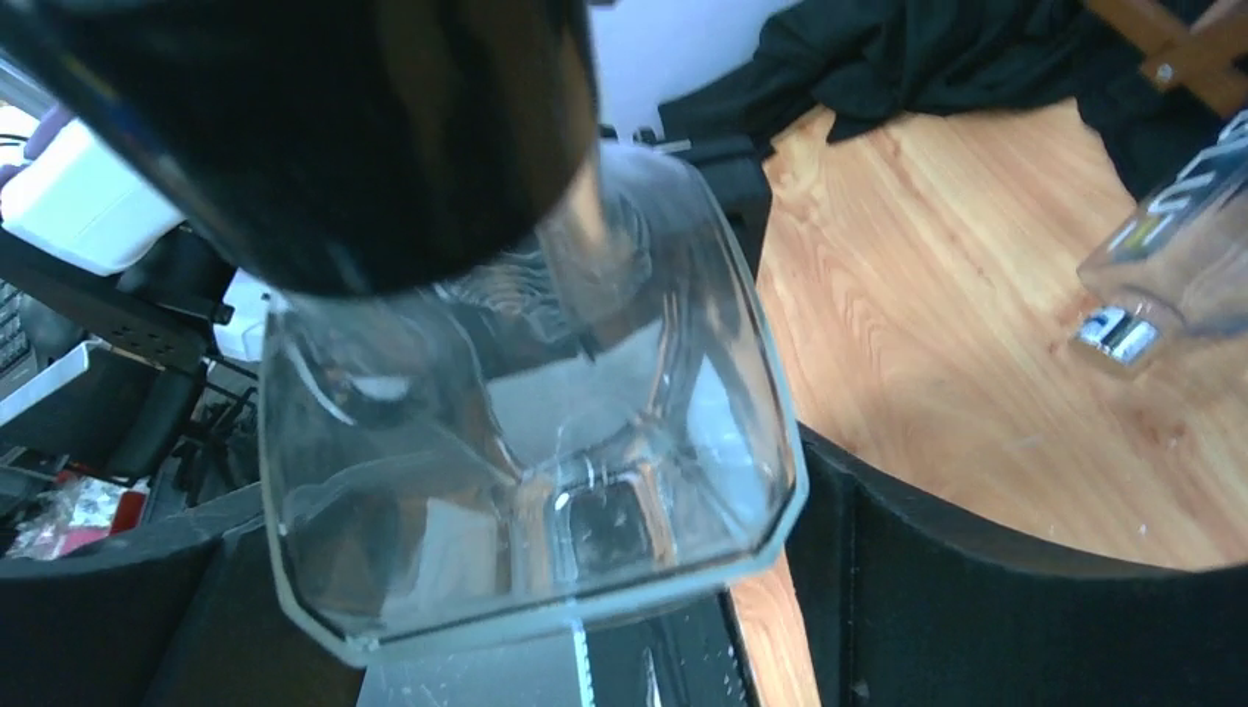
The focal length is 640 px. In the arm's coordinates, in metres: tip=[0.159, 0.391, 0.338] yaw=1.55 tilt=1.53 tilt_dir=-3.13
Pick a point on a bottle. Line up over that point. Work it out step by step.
Bottle: at (1163, 276)
Where the gripper would land: (909, 666)
Gap right in the image: about 0.173 m
Gap up in the image: about 0.132 m
Image right, in the arm's axes = (cos(yaw), sin(yaw)) = (cos(1.55), sin(1.55)) = (0.021, 1.000)
Image up, in the arm's axes = (-sin(yaw), cos(yaw)) = (-1.000, 0.021)
Move = gap right * image right + gap up * image up = 0.173 * (0.021, 1.000) + 0.132 * (-1.000, 0.021) = (-0.128, 0.176) m
Goal = tip + move = (0.159, 0.391) + (-0.128, 0.176) = (0.031, 0.567) m
Distance to move = sqrt((-0.128)^2 + 0.176^2) = 0.218 m
Lined up before moving (within 0.02 m)? 0.218 >= 0.02, so no
